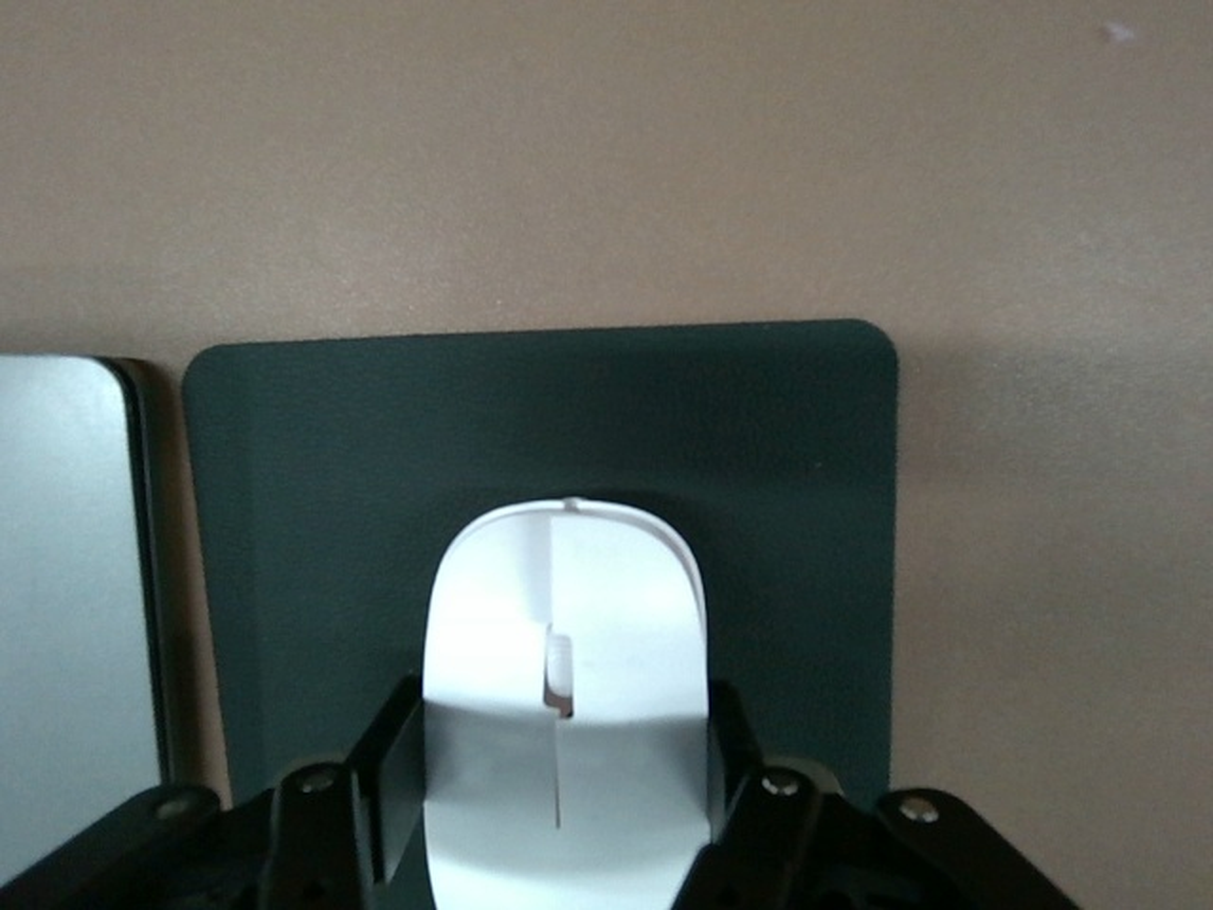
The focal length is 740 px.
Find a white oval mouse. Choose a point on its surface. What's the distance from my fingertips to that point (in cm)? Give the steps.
Where the fingertips would meet: at (566, 741), depth: about 16.4 cm
White oval mouse: at (565, 634), depth: about 13.8 cm
Forward = object depth - fingertip depth = 13.8 - 16.4 = -2.6 cm
Right of the fingertips: about 0.2 cm
Down from the fingertips: about -3.0 cm
Distance = sqrt(forward^2 + right^2 + down^2) = sqrt((-2.6)^2 + 0.2^2 + (-3.0)^2) = 4.0 cm
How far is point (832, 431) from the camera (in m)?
0.168
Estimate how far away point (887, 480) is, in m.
0.169
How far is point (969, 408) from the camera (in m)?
0.168
